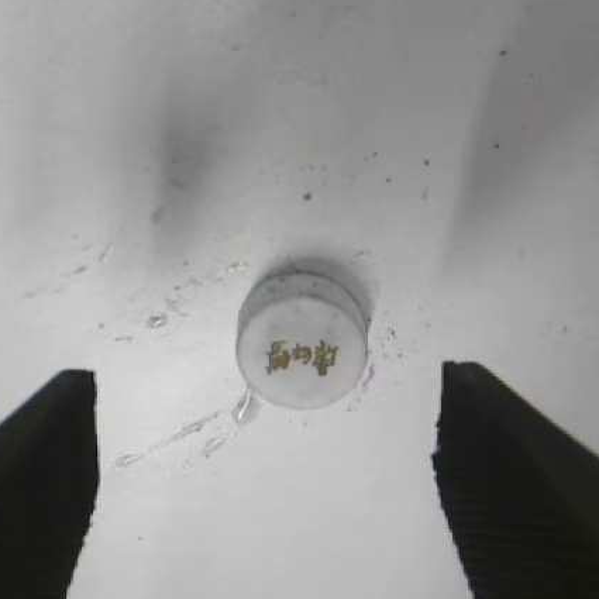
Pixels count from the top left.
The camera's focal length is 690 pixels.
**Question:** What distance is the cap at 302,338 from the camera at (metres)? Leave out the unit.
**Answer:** 0.146

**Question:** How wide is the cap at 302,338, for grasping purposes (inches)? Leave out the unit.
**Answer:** 1.1

